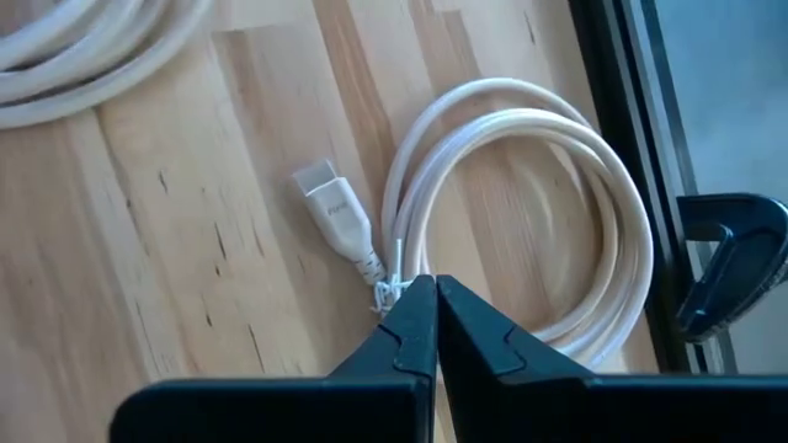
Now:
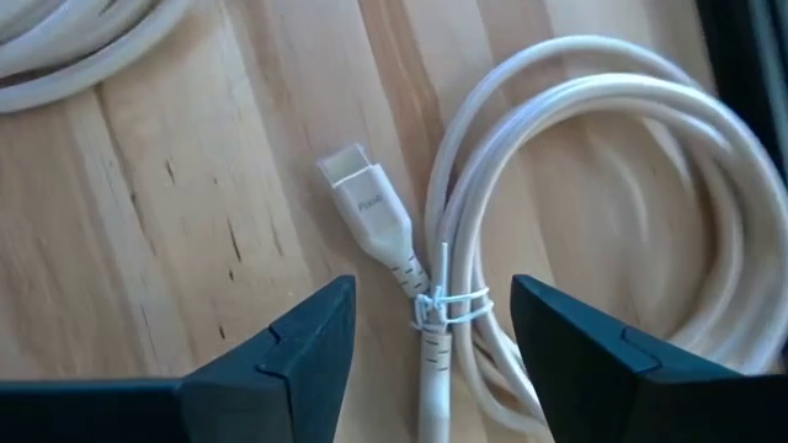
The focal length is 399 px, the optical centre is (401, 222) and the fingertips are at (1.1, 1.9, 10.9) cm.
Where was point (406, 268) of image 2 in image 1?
[367, 260]
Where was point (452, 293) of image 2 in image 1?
[405, 279]
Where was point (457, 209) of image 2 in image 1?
[407, 214]
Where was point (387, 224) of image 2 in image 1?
[351, 226]
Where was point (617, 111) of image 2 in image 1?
[528, 137]
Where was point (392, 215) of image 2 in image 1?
[355, 219]
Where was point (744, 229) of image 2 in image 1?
[619, 231]
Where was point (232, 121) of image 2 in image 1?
[218, 137]
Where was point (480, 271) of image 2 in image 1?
[426, 261]
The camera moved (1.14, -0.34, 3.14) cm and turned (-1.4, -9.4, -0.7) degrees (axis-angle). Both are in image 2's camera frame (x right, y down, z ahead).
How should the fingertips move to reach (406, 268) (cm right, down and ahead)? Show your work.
Same point in image 1: (367, 260)
Lens distortion: small
Corrected for the turn = (367, 260) rotated by (1.4, 9.4, 0.7) degrees = (432, 250)
Parallax in x = 432 - 406 = 26 px
Pixels from centre = 432 - 401 = 31 px
Depth = (focal length * move right - pixels from centre * move ahead) / parallax = (399 * 1.14 - 31 * 3.14) / 26 = (454.86 - 97.34) / 26 = 357.52 / 26 = 13.8 cm
Right of the camera = (x - centre x) * depth / focal length = (406 - 401) * 13.8 / 399 = 0.2 cm
Down from the camera = (y - centre y) * depth / focal length = (268 - 222) * 13.8 / 399 = 1.6 cm
Offset = (right, down, depth) - fingertips = (0.2, 1.6, 13.8) - (1.1, 1.9, 10.9) = (-0.9, -0.3, 2.9) cm
Between the fingers? no
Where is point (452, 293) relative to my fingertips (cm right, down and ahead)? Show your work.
Same point in image 1: (405, 279)
Lens distortion: small
Corrected for the turn = (405, 279) rotated by (1.4, 9.4, 0.7) degrees = (470, 270)
Parallax in y = 270 - 293 = -23 px
Pixels from centre = 270 - 222 = 48 px
Depth = (focal length * move down - pixels from centre * move ahead) / parallax = (399 * (-0.34) - 48 * 3.14) / (-23) = (-135.66 - 150.72) / (-23) = -286.38 / (-23) = 12.5 cm
Right of the camera = (x - centre x) * depth / focal length = (452 - 401) * 12.5 / 399 = 1.6 cm
Down from the camera = (y - centre y) * depth / focal length = (293 - 222) * 12.5 / 399 = 2.2 cm
Offset = (right, down, depth) - fingertips = (1.6, 2.2, 12.5) - (1.1, 1.9, 10.9) = (0.5, 0.3, 1.6) cm
Between the fingers? maybe
